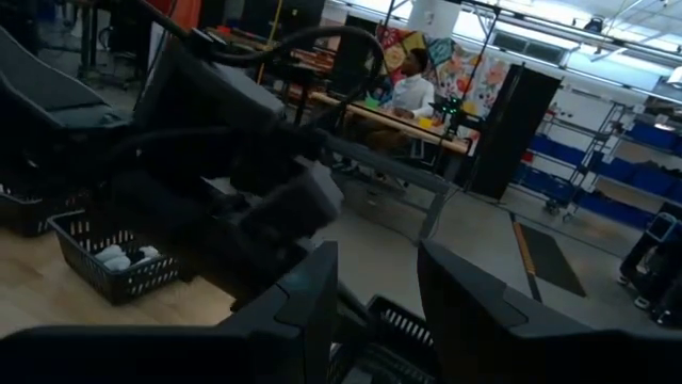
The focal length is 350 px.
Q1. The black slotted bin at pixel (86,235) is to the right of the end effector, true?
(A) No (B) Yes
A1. (A)

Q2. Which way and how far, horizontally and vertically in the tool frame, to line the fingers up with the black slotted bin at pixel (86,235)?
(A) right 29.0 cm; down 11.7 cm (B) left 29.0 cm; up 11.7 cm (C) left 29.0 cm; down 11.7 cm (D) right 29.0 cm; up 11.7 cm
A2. (C)

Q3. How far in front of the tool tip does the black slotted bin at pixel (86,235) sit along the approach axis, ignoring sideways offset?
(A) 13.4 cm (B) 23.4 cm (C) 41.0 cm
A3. (B)

